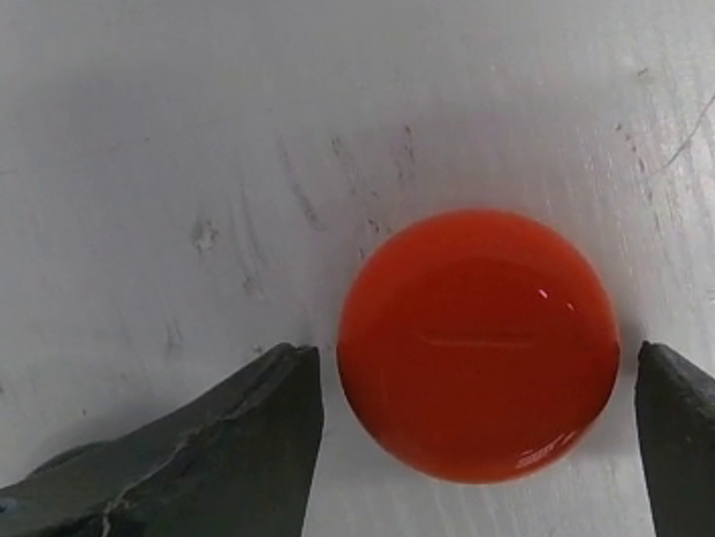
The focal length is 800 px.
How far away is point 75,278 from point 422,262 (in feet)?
0.225

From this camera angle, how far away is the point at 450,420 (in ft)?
0.437

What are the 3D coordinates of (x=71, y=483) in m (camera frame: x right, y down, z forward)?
(-0.029, 0.022, 0.087)

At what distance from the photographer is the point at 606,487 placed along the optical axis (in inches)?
5.99

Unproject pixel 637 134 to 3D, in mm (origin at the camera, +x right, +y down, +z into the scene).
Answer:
(49, -24, 135)

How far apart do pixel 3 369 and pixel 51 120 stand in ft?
0.163

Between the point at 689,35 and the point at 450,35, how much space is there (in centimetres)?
4.1

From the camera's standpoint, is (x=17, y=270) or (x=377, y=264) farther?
(x=17, y=270)

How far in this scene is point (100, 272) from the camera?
15.6 cm

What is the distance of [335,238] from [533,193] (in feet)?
0.122

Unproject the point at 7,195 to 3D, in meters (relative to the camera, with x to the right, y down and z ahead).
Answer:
(-0.063, -0.013, 0.154)

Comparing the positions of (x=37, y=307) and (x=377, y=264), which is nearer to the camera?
(x=377, y=264)

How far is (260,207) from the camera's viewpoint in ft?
0.486

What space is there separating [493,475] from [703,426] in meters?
0.046

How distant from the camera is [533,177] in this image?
0.459ft

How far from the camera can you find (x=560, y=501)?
154 mm

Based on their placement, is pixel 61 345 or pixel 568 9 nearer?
pixel 568 9

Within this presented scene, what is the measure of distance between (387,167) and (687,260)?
0.057m

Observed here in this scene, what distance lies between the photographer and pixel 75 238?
0.155 meters

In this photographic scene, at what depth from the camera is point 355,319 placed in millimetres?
133

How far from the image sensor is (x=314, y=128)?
0.470ft
